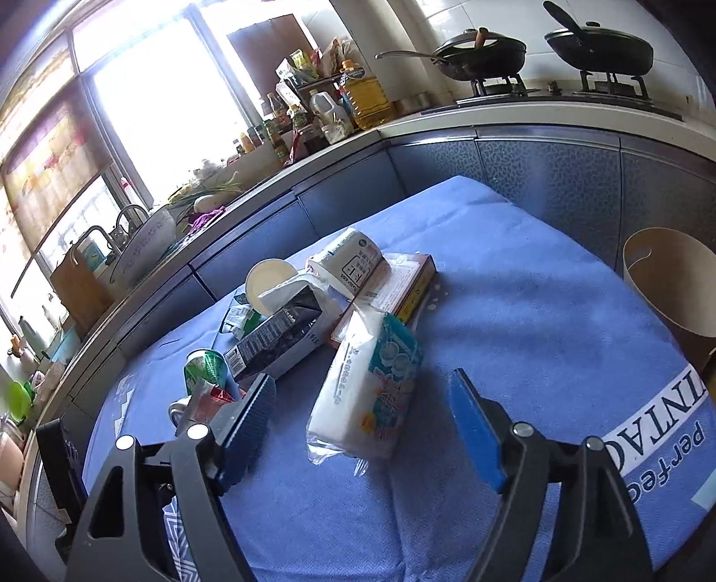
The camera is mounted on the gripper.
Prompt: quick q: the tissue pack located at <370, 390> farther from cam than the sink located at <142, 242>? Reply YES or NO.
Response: NO

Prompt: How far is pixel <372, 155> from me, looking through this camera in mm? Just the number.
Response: 850

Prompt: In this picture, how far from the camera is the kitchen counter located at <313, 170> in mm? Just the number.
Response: 777

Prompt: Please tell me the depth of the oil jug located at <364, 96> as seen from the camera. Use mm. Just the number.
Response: 902

